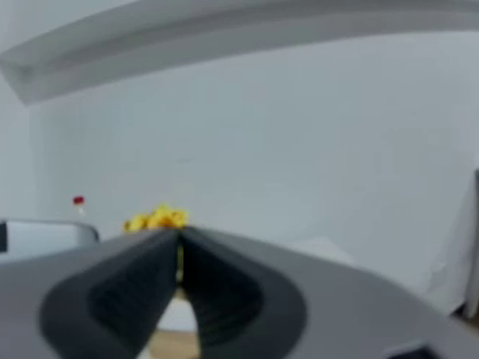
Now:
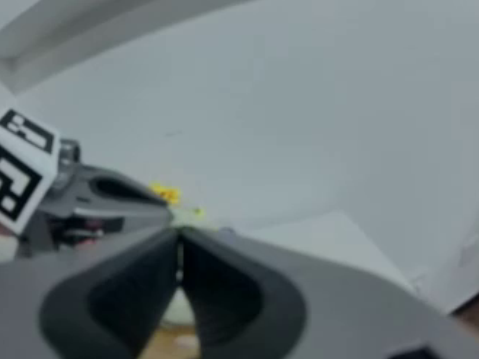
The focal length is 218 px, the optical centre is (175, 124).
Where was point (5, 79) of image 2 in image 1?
[18, 88]
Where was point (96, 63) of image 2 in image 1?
[116, 87]
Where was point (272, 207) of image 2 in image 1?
[267, 231]
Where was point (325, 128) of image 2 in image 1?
[315, 165]
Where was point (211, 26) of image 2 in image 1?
[226, 69]
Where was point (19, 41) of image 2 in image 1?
[39, 54]
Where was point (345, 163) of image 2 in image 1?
[330, 195]
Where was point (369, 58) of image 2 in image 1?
[355, 108]
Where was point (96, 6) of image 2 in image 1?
[121, 34]
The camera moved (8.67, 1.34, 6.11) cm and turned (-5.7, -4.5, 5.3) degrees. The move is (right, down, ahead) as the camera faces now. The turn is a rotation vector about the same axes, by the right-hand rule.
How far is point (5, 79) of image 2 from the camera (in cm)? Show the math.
Match in image 1: (18, 88)
Lens distortion: too large to triangulate
Depth by eye ≈ 70.2 cm
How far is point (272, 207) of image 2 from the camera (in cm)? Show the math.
Match in image 1: (267, 231)
Lens distortion: too large to triangulate
Depth by eye ≈ 50.8 cm
